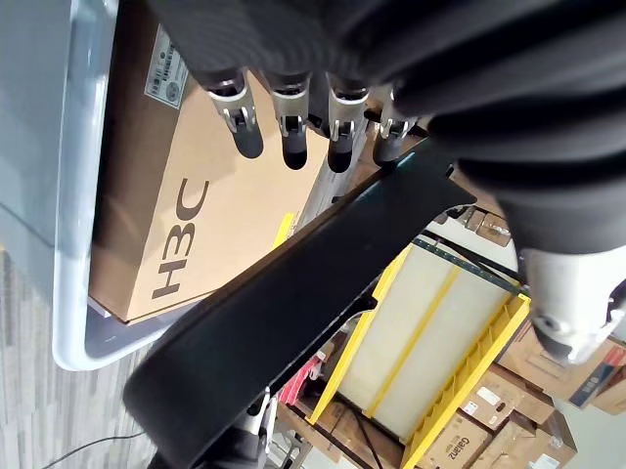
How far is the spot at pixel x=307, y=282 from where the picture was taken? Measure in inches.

4.9 in.

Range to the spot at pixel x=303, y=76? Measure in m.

0.114 m.

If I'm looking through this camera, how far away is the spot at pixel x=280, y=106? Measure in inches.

5.3 in.

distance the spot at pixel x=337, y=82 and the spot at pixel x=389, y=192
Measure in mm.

62 mm.

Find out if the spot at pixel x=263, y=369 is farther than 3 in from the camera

Yep.

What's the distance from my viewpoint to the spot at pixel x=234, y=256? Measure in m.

0.451 m.

